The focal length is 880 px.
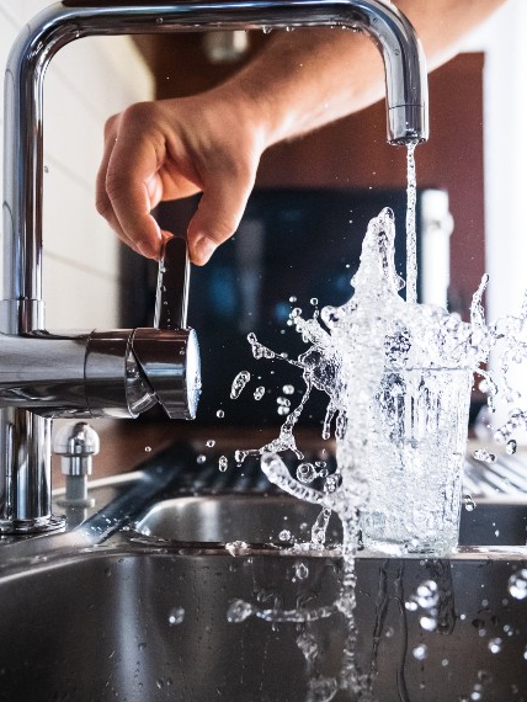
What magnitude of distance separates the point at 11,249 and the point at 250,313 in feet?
1.68

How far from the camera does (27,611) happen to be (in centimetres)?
51

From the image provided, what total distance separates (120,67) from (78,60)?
0.06 meters

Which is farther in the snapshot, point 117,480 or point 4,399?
point 117,480

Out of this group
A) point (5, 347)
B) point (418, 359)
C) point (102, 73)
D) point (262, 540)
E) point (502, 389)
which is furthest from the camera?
point (502, 389)

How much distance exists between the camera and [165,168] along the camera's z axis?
0.75 m

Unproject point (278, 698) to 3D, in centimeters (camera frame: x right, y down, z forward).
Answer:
(1, 22, 55)

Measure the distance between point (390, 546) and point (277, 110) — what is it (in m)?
0.52

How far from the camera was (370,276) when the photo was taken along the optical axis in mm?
802

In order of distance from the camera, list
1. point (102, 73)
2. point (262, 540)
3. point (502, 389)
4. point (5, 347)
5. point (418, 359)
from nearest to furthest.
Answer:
1. point (5, 347)
2. point (418, 359)
3. point (262, 540)
4. point (102, 73)
5. point (502, 389)

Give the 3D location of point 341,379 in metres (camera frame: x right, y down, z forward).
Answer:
(0.06, 0.02, 0.70)

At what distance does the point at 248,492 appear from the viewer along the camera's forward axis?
863 millimetres

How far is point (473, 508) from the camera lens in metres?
0.83

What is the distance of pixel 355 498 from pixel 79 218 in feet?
1.73

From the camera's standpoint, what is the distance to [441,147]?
3.64 ft

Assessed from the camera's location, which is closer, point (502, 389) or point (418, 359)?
point (418, 359)

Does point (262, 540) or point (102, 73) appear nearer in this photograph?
point (262, 540)

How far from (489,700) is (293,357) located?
1.80 ft

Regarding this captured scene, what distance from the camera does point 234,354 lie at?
105 centimetres

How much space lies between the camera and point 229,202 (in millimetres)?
731

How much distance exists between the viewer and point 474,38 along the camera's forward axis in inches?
44.4

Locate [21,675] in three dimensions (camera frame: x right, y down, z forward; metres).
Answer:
(-0.14, 0.18, 0.50)

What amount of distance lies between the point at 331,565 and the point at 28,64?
1.27ft
